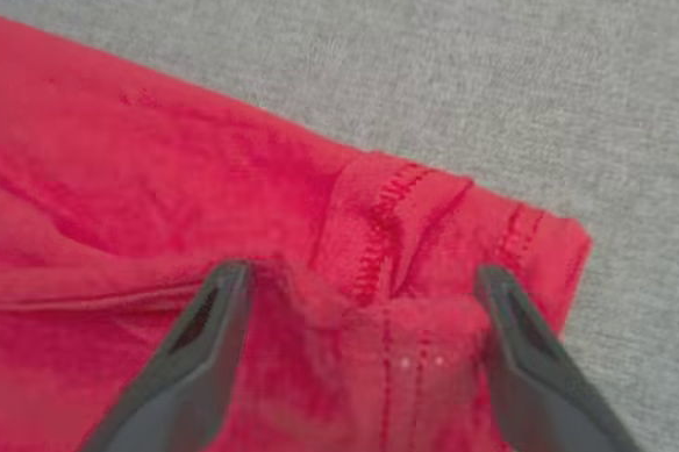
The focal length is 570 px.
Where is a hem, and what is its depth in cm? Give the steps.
Position in the image: (413, 205)
Endpoints: (333, 190), (428, 253)
Apparent size = √((428 − 333)² + (253 − 190)²) = 114 px
Actual size ≈ 2.7 cm
Depth = focal length × actual size ÷ apparent size = 570 × 2.7 ÷ 114 = 13.5 cm
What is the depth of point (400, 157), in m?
0.15
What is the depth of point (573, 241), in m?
0.13
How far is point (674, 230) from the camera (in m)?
0.14
